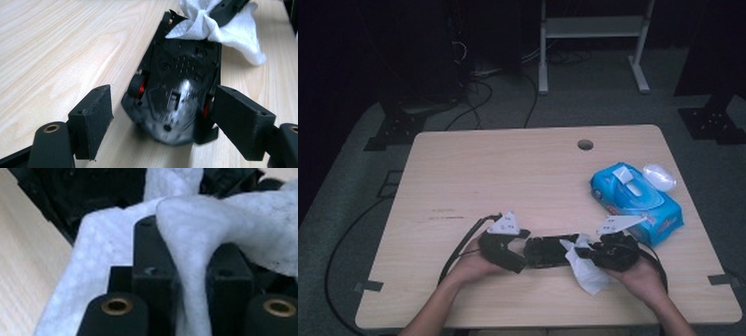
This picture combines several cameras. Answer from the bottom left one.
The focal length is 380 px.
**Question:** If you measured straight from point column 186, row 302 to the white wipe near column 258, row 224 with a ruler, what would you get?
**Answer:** approximately 1.0 inches

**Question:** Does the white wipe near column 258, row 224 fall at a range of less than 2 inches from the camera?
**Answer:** no

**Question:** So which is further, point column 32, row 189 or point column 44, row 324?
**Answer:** point column 32, row 189

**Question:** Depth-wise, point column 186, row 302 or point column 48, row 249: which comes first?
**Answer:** point column 186, row 302

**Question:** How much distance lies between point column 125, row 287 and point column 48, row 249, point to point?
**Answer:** approximately 3.9 inches

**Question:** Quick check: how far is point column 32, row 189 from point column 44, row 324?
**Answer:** approximately 3.2 inches

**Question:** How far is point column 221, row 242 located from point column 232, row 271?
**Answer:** approximately 0.4 inches

